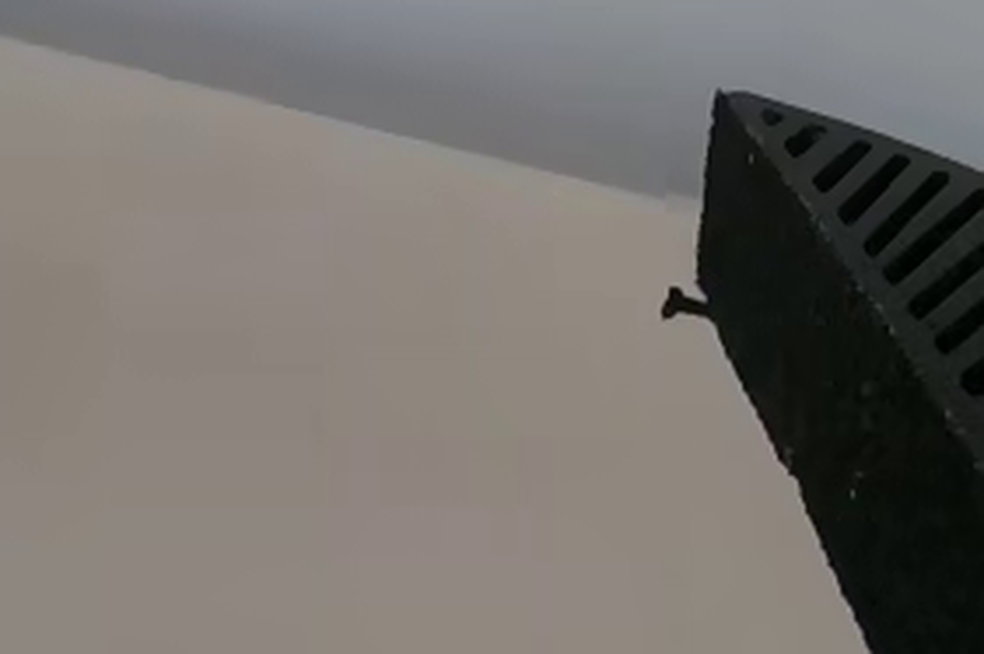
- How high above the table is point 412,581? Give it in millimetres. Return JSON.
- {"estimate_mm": 0}
